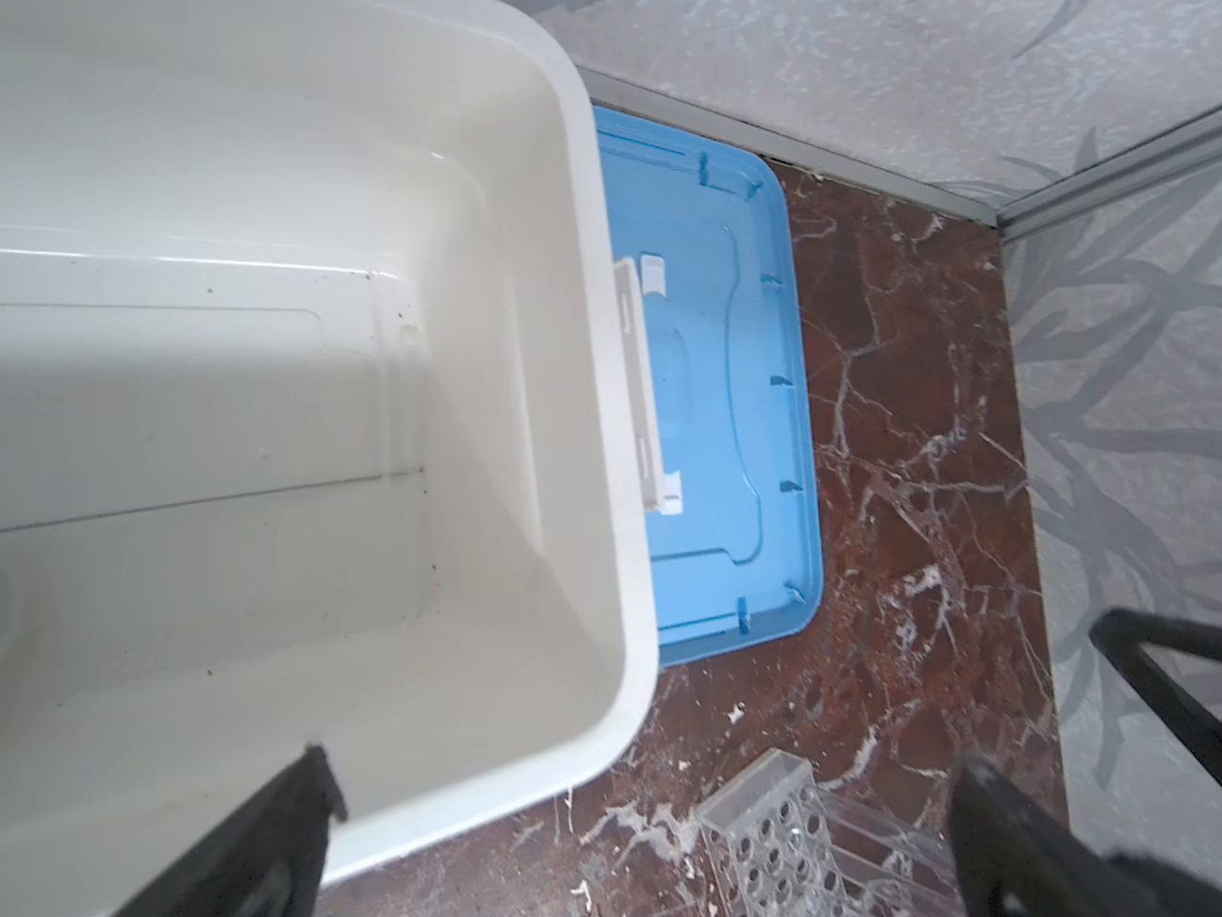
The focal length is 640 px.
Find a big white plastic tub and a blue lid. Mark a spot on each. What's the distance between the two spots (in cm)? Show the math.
Big white plastic tub: pixel (178, 294), depth ≈ 29.7 cm
Blue lid: pixel (693, 192), depth ≈ 46.5 cm
Gap in the image plane ≈ 27.7 cm
Depth gap = 46.5 − 29.7 = 16.8 cm
Straight-line distance = √(gap in the image plane² + depth gap²) = √(27.7² + 16.8²) = 32.4 cm
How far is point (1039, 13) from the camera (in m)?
0.451
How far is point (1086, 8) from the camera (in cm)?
45.0
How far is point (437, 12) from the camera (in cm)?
19.7
